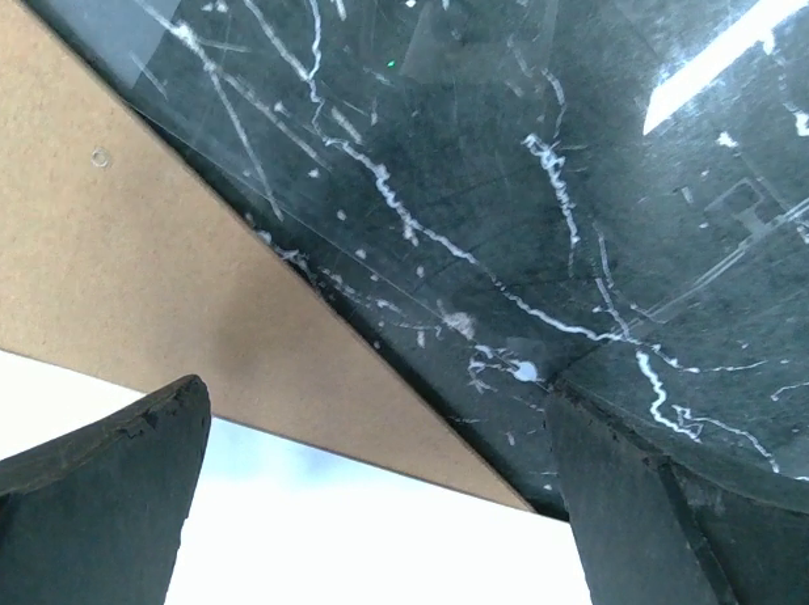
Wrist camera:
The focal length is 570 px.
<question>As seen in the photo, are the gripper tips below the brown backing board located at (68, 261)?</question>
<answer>Yes.</answer>
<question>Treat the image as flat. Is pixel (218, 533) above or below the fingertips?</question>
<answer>In the image, pixel (218, 533) is below the fingertips.</answer>
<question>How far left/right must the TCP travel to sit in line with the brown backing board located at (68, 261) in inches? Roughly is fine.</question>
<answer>3 inches to the left.</answer>
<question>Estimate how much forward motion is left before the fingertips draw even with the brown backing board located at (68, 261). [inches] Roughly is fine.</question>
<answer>1 inch.</answer>
